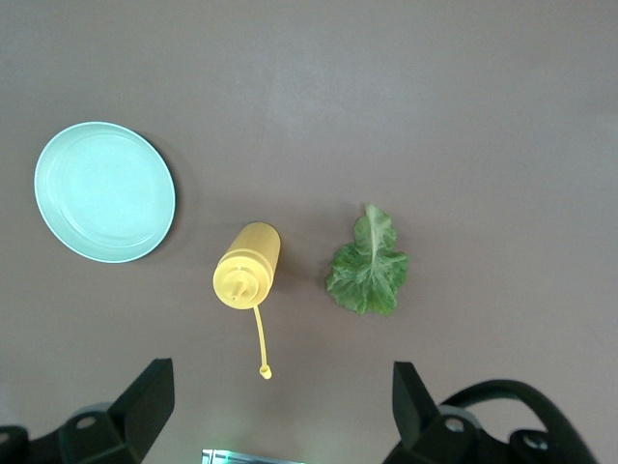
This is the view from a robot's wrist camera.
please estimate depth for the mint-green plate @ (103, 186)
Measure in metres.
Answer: About 0.539 metres.
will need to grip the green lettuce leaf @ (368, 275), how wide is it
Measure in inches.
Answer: Something like 4.3 inches.
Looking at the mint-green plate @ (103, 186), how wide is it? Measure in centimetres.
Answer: Something like 19.5 centimetres.
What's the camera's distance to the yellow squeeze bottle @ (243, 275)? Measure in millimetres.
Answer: It's roughly 391 millimetres from the lens.
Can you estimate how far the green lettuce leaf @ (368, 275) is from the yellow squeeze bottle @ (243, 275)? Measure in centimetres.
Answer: It comes to 22.3 centimetres.
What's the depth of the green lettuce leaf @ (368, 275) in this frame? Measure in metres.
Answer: The camera is 0.551 metres from the green lettuce leaf @ (368, 275).
